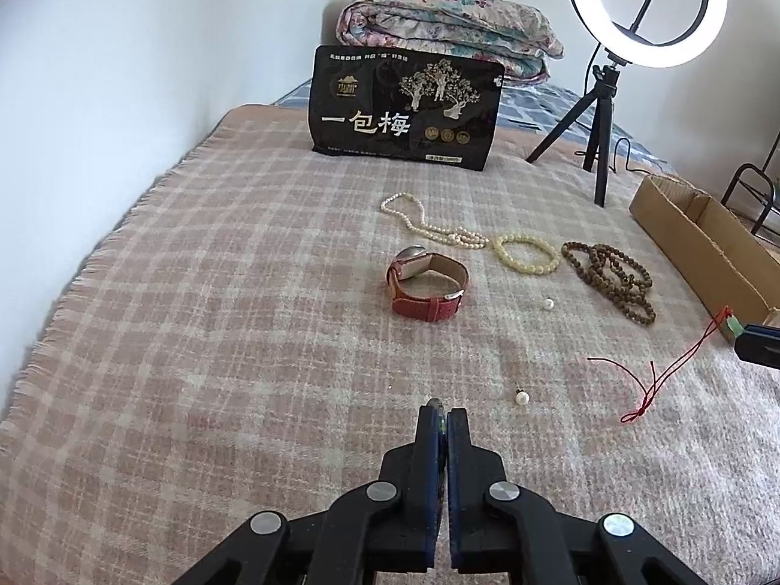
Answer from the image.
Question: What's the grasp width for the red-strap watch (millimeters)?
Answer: 57 millimetres.

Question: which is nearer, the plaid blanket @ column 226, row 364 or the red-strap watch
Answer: The plaid blanket.

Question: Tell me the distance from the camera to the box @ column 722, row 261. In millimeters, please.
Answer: 295 millimetres.

